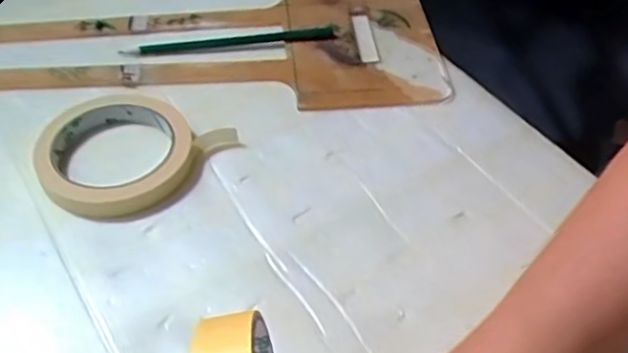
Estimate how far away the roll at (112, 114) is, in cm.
44.6
